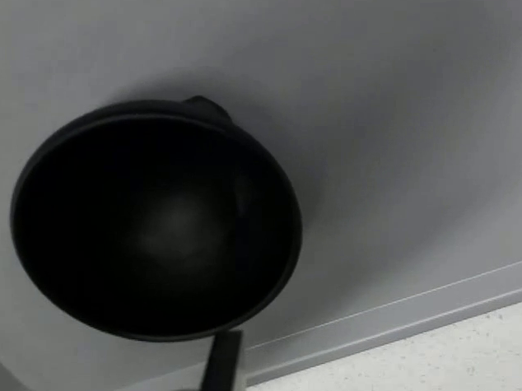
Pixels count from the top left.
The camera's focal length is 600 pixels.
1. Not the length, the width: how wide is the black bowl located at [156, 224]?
About 120 mm, judging by the image.
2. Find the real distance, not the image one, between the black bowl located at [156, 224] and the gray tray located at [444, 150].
About 156 mm, straight-line.
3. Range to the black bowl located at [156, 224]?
Estimated at 279 mm.
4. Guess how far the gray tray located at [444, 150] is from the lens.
Somewhere near 321 mm.
